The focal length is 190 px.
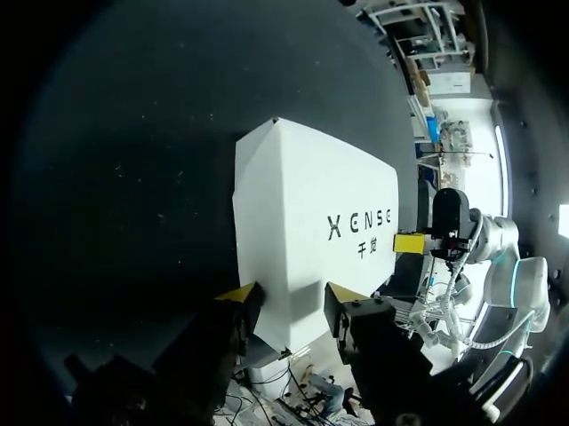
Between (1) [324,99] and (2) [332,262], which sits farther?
(1) [324,99]

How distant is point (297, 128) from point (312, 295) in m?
0.104

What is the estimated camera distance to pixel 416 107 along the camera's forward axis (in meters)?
1.002

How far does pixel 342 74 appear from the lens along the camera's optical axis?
0.650 feet

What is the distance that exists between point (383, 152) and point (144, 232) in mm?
348

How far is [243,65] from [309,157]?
0.098 meters

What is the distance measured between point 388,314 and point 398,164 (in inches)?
15.42

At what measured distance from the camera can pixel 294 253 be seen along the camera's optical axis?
0.332 feet

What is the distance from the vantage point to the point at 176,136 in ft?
0.278

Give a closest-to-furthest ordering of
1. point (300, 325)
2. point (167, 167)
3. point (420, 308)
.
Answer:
point (167, 167) < point (300, 325) < point (420, 308)

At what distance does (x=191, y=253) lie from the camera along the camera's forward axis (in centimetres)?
9.7

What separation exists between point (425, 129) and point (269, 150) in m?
1.929

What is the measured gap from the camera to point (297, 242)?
0.102 m

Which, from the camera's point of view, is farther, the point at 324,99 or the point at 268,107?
the point at 324,99

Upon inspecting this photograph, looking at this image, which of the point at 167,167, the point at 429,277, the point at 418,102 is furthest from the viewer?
the point at 429,277

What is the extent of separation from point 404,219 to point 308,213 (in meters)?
0.407

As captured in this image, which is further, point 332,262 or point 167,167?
point 332,262

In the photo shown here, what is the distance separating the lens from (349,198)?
13.9 cm

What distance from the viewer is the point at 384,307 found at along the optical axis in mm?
76

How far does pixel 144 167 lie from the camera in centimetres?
7.5

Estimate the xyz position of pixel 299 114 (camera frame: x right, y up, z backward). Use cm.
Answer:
(0.6, 9.3, -14.9)

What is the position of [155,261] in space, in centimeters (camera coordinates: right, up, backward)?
(-7.7, -2.3, -8.2)

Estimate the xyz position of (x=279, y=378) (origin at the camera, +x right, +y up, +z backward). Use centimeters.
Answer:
(-7.3, -87.5, -74.8)
